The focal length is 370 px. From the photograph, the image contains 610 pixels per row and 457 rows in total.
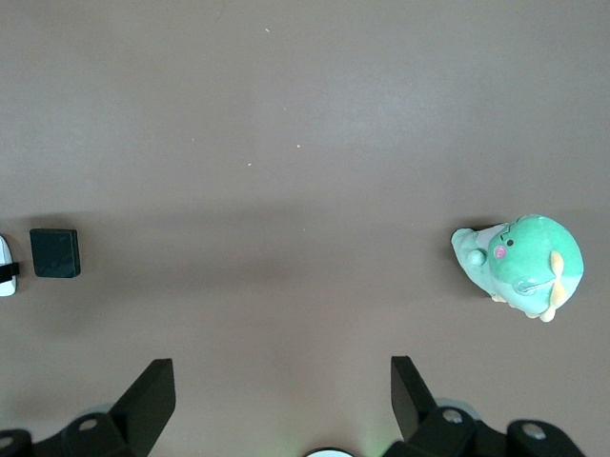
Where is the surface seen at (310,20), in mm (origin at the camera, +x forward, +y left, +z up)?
(545, -4, 312)

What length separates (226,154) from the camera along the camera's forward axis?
0.591 m

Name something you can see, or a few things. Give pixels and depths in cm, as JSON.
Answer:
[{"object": "green toy", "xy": [519, 264], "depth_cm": 44.1}]

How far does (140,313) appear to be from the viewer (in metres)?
0.655

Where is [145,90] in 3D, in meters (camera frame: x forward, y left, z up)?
(0.575, 0.254, 0.219)

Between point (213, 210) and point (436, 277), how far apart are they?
1.271ft

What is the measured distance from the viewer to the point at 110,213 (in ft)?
2.030

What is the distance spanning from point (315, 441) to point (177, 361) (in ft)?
0.984

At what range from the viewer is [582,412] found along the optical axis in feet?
2.164

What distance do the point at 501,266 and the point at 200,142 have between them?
0.472 meters

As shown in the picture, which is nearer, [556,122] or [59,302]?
[556,122]

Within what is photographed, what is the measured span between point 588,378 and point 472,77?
0.560m

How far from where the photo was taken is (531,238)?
1.433ft

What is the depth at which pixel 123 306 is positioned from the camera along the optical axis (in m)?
0.653

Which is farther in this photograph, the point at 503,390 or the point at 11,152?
the point at 503,390

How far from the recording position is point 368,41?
1.795ft

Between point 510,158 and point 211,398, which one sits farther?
point 211,398

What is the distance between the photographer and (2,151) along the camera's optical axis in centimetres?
60.3
